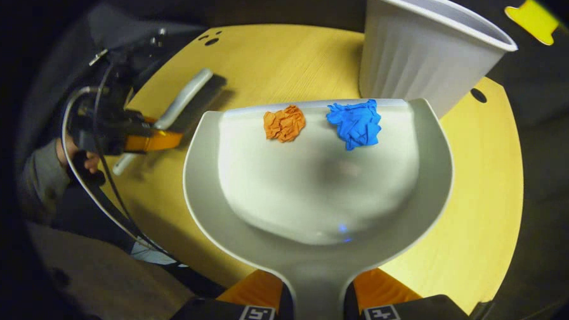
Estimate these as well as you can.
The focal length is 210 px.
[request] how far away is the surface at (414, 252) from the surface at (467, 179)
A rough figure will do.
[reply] It comes to 7 inches.
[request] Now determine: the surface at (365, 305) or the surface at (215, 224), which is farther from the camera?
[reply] The surface at (215, 224) lies farther out.
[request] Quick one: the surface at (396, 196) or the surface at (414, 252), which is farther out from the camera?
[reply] the surface at (414, 252)
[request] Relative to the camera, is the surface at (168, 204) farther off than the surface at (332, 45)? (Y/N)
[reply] N.
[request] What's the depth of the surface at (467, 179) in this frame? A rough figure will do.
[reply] Around 10 inches.
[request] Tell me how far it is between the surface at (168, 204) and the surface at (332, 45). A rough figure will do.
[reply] About 21 inches apart.
